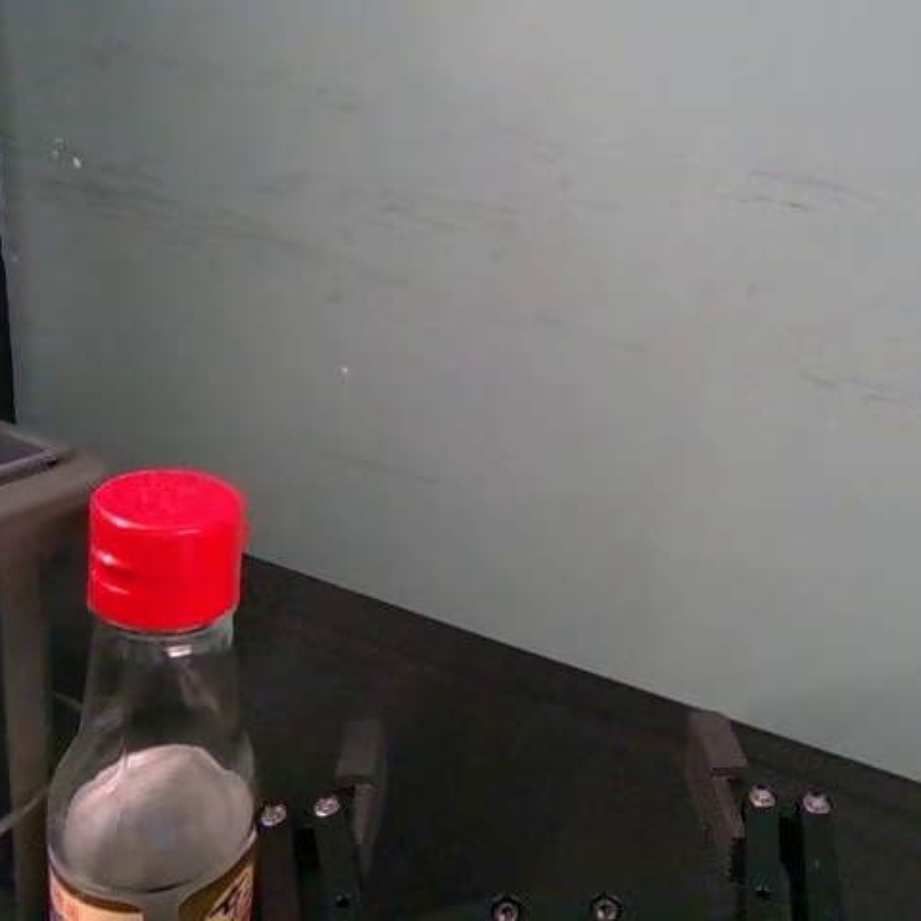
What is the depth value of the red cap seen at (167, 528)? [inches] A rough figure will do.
About 6 in.
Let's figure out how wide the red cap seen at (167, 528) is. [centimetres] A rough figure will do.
About 3 cm.
